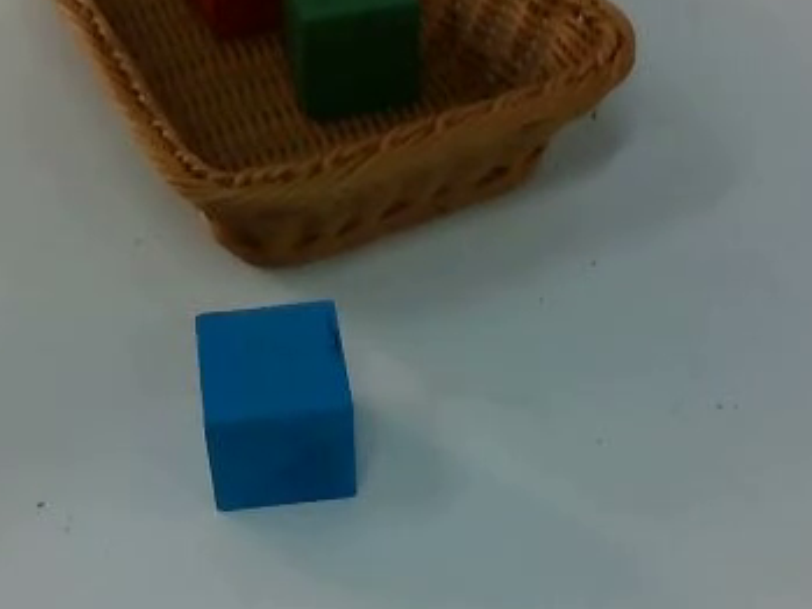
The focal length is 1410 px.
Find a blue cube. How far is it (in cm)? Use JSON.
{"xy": [275, 403], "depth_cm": 45.2}
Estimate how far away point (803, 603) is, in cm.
45.1
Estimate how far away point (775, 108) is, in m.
0.615
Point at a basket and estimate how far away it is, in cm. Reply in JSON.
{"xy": [305, 196], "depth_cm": 50.6}
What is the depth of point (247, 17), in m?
0.642
